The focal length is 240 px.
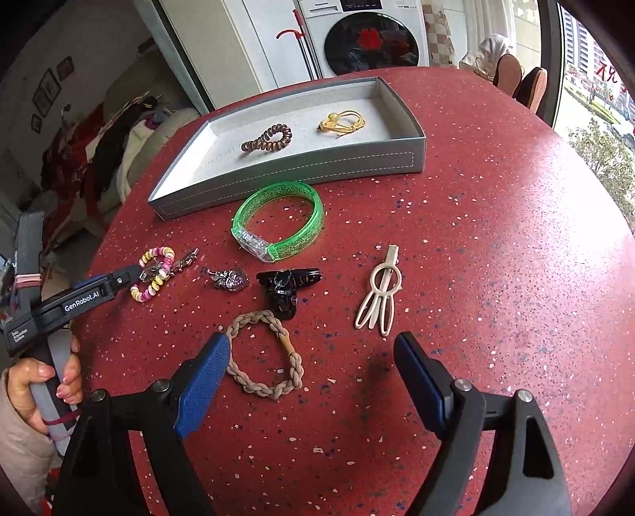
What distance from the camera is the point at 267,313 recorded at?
0.15 meters

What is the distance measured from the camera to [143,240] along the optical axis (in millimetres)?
254

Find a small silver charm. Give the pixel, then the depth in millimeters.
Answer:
(229, 278), 172 millimeters

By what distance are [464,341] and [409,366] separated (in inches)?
1.95

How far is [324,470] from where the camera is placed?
0.10 meters

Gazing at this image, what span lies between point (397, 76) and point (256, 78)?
0.79 metres

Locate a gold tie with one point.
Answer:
(342,122)

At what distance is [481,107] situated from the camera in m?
0.23

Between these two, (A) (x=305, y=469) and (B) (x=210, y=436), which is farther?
(B) (x=210, y=436)

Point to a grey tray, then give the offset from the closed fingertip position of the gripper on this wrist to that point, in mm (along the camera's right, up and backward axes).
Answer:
(286,175), offset (-22, 119, -70)

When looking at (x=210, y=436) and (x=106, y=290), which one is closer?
(x=210, y=436)

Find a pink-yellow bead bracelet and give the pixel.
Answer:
(168, 262)

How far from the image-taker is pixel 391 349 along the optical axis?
12.5 centimetres

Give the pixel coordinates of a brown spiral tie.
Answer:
(266, 137)

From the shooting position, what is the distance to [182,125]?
2.798 ft

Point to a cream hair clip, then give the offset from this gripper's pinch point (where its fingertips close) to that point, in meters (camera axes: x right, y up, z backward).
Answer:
(380,292), offset (0.039, 0.024, -0.009)

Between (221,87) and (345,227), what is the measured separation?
3.763ft

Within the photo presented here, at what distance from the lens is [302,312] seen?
0.15 m

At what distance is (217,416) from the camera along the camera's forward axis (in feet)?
0.41

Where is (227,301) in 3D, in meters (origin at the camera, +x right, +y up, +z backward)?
(-0.060, -0.022, -0.170)

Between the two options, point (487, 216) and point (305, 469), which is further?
point (487, 216)

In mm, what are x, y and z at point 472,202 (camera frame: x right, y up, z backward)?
(128, 55, -158)

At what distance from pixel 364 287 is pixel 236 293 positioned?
9.0 centimetres
